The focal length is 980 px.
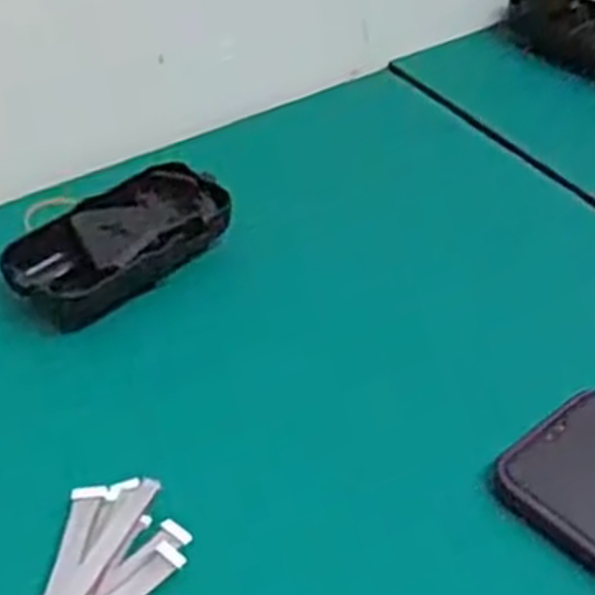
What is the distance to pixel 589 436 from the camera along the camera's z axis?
42.4cm

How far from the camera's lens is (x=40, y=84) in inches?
21.91

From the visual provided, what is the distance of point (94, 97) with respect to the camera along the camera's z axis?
0.566 m

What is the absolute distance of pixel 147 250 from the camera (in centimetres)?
48.7

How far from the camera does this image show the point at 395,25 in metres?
0.662

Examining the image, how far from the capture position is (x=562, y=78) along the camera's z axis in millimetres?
704

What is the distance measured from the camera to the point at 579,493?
16.80 inches

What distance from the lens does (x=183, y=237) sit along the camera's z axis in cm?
49.8
